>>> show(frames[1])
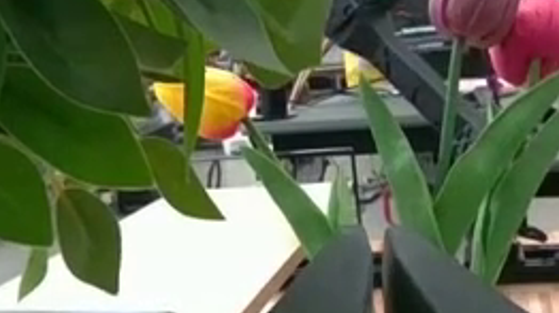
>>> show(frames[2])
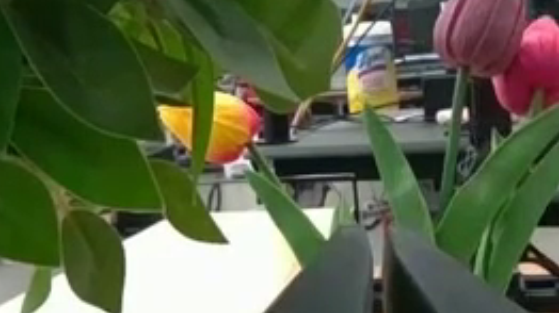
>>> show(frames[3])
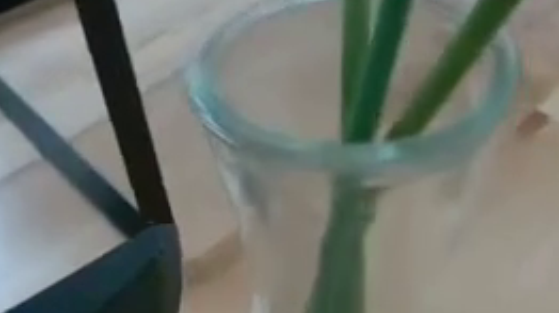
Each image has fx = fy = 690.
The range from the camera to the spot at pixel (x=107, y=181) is 315 millimeters.
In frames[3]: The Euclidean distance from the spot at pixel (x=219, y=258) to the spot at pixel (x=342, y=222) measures 181 millimeters.
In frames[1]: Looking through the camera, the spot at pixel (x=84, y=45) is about 102 millimeters away.
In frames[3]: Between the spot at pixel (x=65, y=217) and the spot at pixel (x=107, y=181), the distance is 27 millimeters.
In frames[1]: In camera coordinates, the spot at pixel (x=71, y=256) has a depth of 177 millimeters.
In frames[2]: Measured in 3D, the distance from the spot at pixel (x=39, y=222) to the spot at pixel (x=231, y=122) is 204 millimeters.
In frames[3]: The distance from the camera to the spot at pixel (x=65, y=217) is 297 millimeters.
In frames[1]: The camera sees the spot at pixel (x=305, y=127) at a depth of 1100 millimeters.
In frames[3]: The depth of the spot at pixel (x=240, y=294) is 268 millimeters.
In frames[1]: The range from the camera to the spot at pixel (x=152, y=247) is 533 millimeters.
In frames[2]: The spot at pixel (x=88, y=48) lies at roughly 105 millimeters from the camera.
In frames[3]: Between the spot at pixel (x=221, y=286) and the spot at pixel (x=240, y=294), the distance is 9 millimeters.
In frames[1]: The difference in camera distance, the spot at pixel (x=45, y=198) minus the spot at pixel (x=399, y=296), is 36 millimeters.
